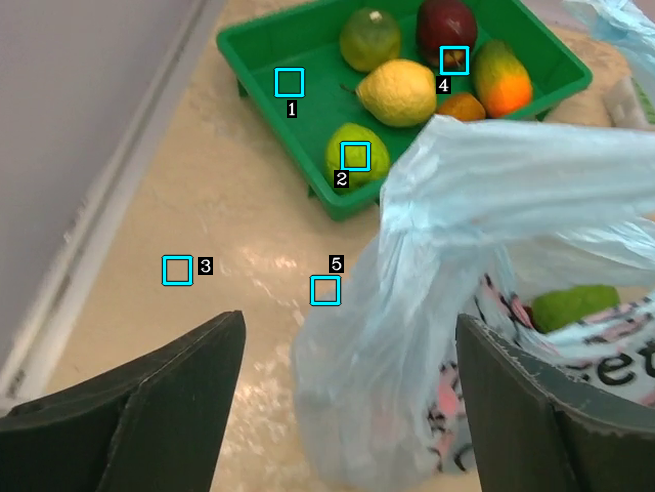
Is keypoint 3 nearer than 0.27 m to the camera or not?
nope
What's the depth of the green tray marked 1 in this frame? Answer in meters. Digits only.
0.527
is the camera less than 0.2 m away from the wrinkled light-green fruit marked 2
nope
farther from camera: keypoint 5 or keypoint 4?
keypoint 4
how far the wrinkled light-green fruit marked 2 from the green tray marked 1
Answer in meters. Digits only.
0.170
